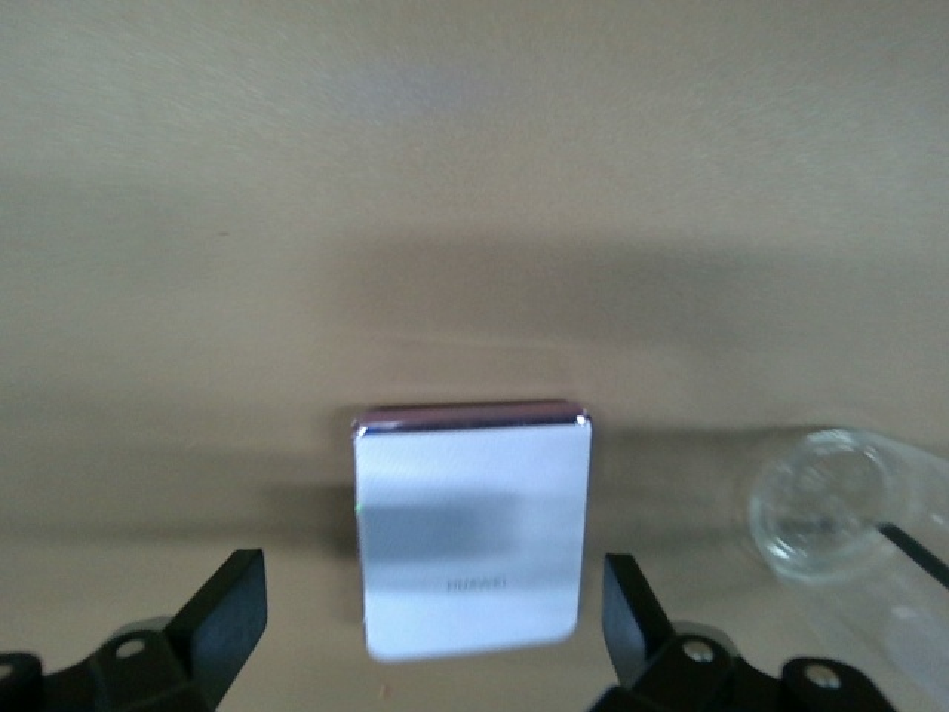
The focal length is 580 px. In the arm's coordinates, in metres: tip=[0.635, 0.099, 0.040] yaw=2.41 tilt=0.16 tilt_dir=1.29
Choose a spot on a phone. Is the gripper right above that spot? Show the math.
Phone: pixel (473, 527)
Spot straight below the gripper: (439, 518)
Gap right in the image ≈ 0.011 m
Gap up in the image ≈ -0.005 m
Image right, in the arm's axes = (cos(yaw), sin(yaw)) = (cos(2.41), sin(2.41)) = (-0.744, 0.668)
Image up, in the arm's axes = (-sin(yaw), cos(yaw)) = (-0.668, -0.744)
Move = gap right * image right + gap up * image up = 0.011 * (-0.744, 0.668) + (-0.005) * (-0.668, -0.744) = (-0.005, 0.011) m
New position = tip + move = (0.635, 0.099) + (-0.005, 0.011) = (0.630, 0.110) m
Length of the move = sqrt((-0.005)^2 + 0.011^2) = 0.012 m
Lined up (within 0.02 m)? 0.012 < 0.02, so yes
